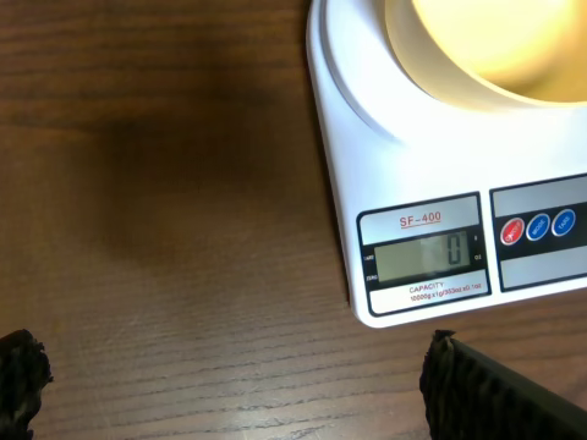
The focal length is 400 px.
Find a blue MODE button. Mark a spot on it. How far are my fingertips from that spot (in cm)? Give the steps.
Where the fingertips would meet: pixel (233, 360), depth ≈ 9.5 cm
Blue MODE button: pixel (565, 219), depth ≈ 21.1 cm
Ahead = object depth - fingertip depth = 21.1 - 9.5 = 11.6 cm
Right of the fingertips ≈ 17.7 cm
Down from the fingertips ≈ -3.4 cm
Distance = √(ahead² + right² + down²) = √(11.6² + 17.7² + (-3.4)²) = 21.4 cm
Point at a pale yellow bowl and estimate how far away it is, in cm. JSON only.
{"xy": [497, 54], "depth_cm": 19.3}
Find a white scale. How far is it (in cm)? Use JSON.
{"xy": [475, 191], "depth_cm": 20.6}
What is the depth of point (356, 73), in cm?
19.3
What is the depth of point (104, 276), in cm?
21.5
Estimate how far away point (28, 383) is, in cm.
8.9
